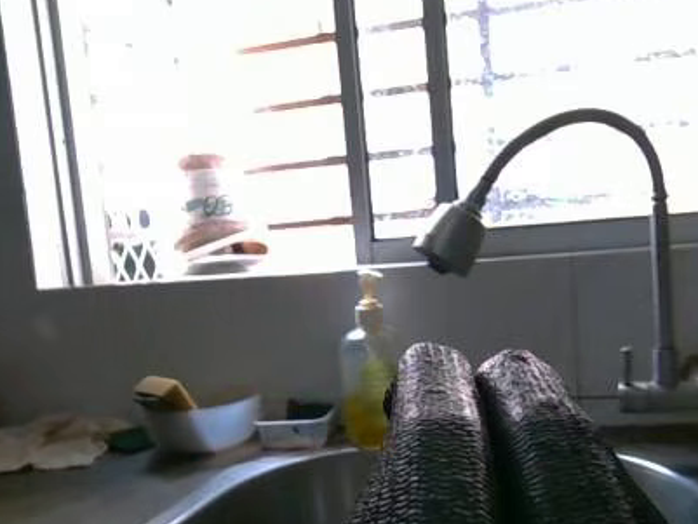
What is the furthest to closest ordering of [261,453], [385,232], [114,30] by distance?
[114,30] → [385,232] → [261,453]

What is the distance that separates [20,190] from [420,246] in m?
0.648

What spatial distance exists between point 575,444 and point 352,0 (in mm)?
879

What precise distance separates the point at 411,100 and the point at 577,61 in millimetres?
197

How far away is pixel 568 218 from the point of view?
2.627 feet

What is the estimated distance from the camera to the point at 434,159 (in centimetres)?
85.0

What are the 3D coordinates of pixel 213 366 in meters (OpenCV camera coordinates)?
(-0.167, 0.130, 0.887)

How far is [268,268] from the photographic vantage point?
38.20 inches

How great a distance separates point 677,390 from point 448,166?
0.376m

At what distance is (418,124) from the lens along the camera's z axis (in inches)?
33.99

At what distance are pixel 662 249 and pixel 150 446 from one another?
0.601 m

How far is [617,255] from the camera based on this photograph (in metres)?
0.711

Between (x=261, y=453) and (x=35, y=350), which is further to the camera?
(x=35, y=350)

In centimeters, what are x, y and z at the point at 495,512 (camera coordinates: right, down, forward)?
(1.4, 2.3, 6.3)

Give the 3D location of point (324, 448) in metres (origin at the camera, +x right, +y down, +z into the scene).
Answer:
(-0.026, 0.201, 0.756)

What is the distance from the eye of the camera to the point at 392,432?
0.077 metres

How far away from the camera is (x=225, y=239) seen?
0.992m

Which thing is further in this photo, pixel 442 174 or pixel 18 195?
pixel 18 195

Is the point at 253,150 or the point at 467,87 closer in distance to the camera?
the point at 467,87

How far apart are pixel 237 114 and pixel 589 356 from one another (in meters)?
0.562

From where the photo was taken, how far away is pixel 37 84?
1.005 meters

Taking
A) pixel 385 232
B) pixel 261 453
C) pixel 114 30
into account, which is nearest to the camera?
pixel 261 453

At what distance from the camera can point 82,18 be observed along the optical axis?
1.045m
